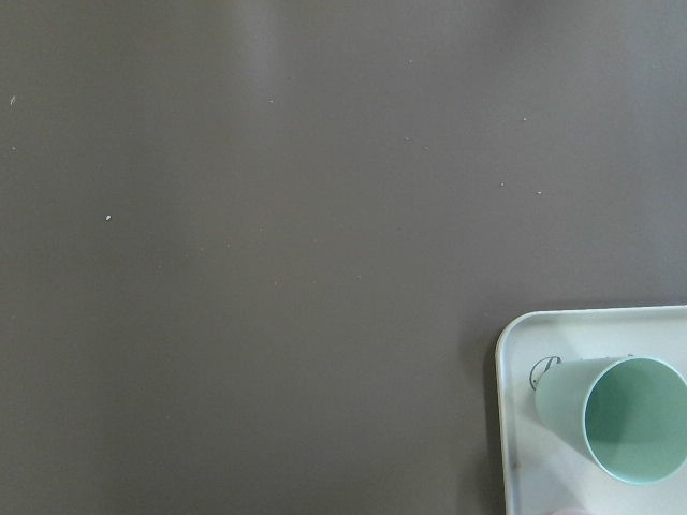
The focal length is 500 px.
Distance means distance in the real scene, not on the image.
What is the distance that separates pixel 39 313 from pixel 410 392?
0.273 meters

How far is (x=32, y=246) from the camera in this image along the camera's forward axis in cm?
35.8

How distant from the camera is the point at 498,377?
36.9cm

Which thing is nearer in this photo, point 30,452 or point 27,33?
point 30,452

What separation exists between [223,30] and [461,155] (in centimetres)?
21.0

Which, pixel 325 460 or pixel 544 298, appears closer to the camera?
pixel 325 460

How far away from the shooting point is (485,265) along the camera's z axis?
0.390 metres

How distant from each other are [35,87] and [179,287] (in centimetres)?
18.5

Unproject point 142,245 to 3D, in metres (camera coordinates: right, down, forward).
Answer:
(-0.148, -0.011, 0.365)

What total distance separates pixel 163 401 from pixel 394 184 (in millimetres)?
234

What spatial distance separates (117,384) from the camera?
1.158 ft

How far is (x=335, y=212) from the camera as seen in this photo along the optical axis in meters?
0.382

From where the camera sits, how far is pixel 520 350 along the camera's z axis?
383mm

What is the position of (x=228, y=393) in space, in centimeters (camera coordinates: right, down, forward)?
(-8.3, 9.6, 36.0)

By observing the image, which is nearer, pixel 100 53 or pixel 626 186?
pixel 100 53

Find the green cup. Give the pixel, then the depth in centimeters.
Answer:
(617,416), 36.5 centimeters

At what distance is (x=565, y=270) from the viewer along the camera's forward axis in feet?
1.298

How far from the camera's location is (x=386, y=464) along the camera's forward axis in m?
0.365
